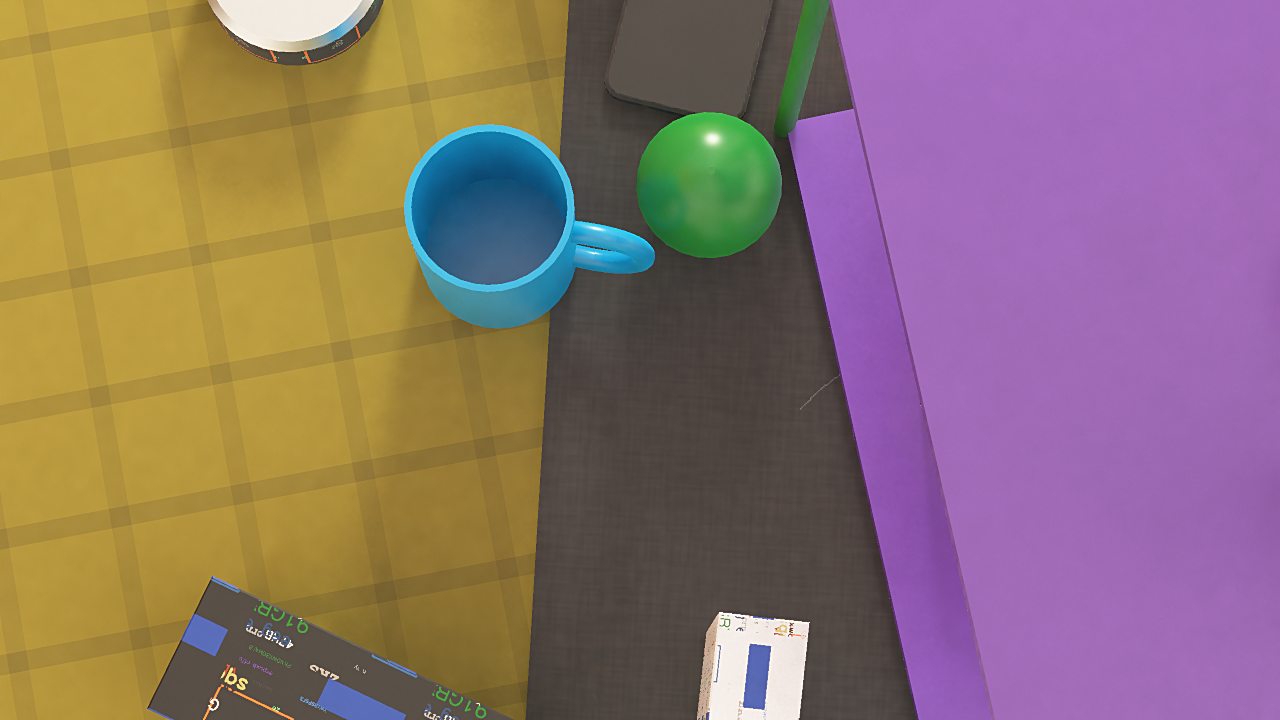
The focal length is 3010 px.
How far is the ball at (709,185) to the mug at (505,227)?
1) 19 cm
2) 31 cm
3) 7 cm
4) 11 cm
4

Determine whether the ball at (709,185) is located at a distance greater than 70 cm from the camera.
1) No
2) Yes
2

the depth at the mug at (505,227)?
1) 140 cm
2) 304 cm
1

